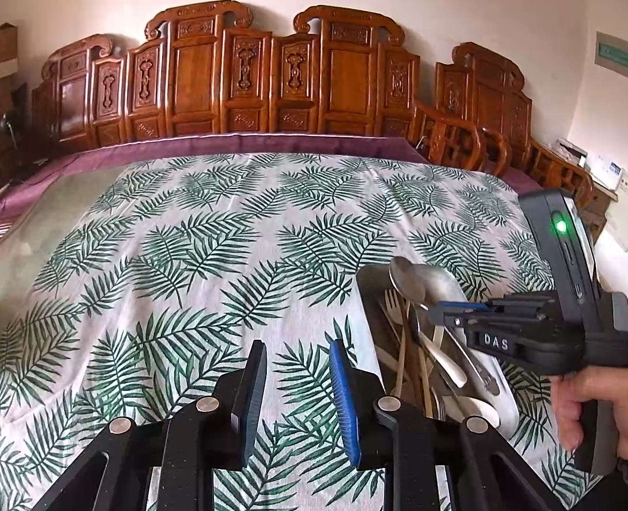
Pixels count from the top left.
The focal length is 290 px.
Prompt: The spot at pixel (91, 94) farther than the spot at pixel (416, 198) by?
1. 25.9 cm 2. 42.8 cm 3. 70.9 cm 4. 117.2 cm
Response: 2.

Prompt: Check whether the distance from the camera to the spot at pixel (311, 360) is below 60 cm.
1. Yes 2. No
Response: 1.

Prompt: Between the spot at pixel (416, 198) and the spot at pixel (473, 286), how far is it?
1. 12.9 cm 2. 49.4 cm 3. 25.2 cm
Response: 3.

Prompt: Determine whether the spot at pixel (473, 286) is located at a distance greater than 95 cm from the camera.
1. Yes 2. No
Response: 2.

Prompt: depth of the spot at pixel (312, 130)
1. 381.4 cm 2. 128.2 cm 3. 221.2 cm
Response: 2.

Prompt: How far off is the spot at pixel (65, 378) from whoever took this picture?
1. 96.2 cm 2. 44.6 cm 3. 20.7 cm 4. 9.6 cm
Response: 3.

